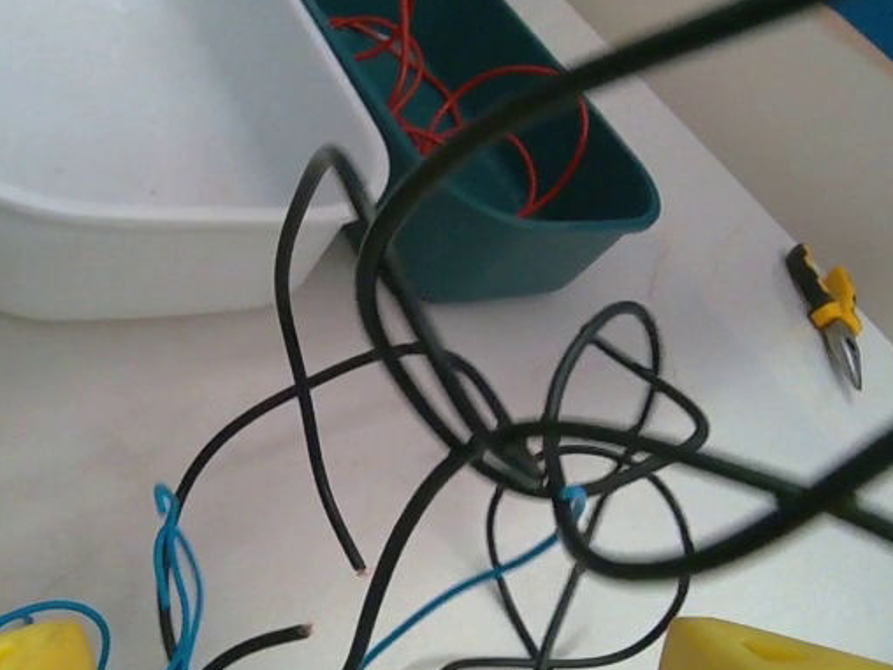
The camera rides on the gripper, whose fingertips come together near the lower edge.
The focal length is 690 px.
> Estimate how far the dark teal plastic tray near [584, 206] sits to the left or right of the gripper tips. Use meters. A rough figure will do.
right by 0.12 meters
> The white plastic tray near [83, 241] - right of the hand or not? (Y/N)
N
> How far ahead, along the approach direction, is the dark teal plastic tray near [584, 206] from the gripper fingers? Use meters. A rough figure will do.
0.32 meters
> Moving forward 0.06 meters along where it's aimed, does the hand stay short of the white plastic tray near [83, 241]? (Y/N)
Y
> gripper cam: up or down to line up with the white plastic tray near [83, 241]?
up
